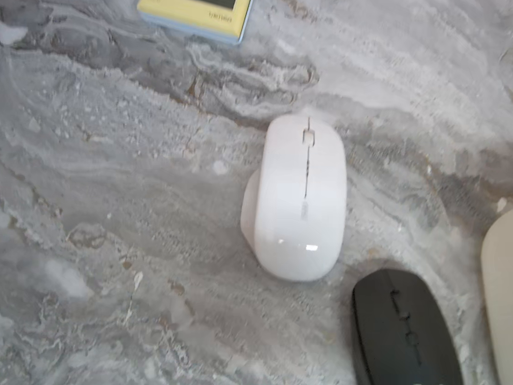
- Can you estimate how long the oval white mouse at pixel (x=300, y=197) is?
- 110 mm
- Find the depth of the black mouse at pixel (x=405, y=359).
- 171 mm
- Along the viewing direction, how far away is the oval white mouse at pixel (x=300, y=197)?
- 186 mm
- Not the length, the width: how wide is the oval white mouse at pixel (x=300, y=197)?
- 71 mm
